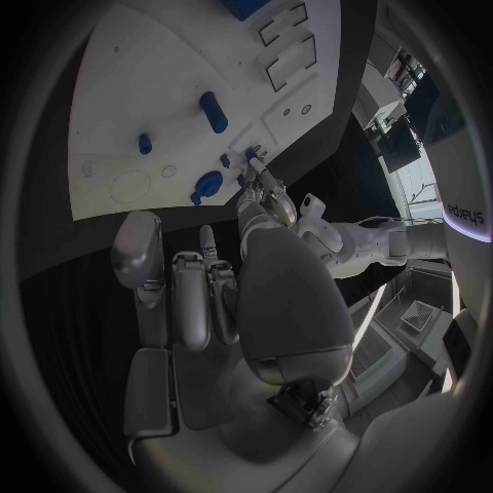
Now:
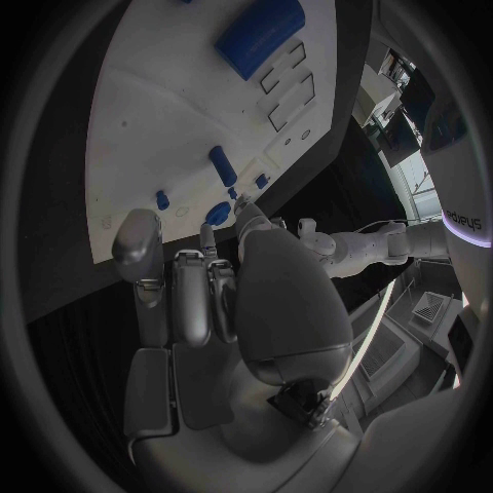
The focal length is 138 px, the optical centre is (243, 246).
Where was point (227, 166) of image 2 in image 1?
[218, 111]
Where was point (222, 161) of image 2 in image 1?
[213, 106]
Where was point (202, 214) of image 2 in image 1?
[192, 181]
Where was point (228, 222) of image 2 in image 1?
[220, 197]
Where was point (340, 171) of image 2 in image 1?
[339, 168]
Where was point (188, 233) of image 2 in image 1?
[176, 202]
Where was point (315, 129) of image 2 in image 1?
[317, 107]
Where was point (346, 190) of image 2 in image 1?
[343, 188]
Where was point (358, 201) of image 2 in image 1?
[355, 201]
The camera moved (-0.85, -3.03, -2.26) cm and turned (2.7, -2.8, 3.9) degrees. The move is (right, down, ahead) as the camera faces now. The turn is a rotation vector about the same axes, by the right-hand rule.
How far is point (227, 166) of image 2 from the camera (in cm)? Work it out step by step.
In image 1: (218, 111)
Lens distortion: too large to triangulate
Depth by eye ≈ 13.5 cm
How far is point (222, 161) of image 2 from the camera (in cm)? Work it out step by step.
In image 1: (213, 106)
Lens distortion: too large to triangulate
Depth by eye ≈ 13.5 cm
